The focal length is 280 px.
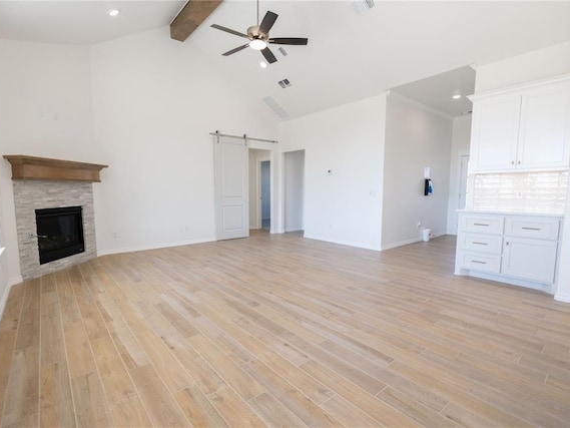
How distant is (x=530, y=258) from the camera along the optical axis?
3.50m

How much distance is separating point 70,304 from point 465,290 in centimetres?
450

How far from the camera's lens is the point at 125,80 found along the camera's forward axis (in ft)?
16.8

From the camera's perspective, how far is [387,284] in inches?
144

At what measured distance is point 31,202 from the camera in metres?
3.71

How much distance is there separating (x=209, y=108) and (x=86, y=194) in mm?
3124

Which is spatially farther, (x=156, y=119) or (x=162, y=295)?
(x=156, y=119)

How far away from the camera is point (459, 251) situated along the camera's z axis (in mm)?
4059

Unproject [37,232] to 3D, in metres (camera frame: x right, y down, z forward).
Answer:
(-3.47, 0.25, 3.80)

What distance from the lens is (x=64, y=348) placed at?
2.10 metres

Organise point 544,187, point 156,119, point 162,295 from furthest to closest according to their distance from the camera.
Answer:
point 156,119 > point 544,187 > point 162,295

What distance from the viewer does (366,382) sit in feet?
5.93

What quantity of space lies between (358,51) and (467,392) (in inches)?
185

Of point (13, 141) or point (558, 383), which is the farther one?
point (13, 141)

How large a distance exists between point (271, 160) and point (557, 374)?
6.60 metres

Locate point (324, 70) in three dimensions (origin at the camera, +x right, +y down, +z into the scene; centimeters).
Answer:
(72, -267, 528)

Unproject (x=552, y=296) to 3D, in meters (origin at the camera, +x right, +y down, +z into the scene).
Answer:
(3.03, 0.93, 3.33)

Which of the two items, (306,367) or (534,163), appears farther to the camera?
(534,163)

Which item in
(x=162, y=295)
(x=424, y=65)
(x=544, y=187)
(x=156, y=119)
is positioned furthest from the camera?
(x=156, y=119)

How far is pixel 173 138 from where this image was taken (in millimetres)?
5807

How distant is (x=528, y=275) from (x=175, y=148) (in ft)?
20.0

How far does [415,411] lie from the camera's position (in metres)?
1.58

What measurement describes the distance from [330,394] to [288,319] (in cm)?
99
